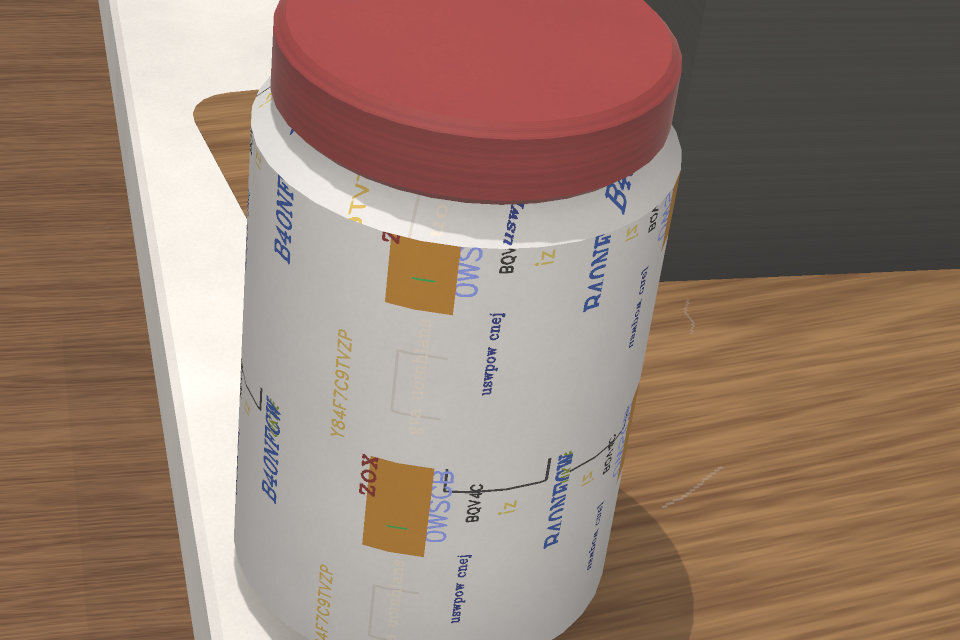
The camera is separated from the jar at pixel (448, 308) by 30.4 cm.
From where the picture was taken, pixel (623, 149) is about 30.1 cm away.
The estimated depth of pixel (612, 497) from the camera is 35.7 cm.
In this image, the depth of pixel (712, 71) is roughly 44.2 cm.
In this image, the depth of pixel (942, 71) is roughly 45.7 cm.
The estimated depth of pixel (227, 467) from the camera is 40.2 cm.
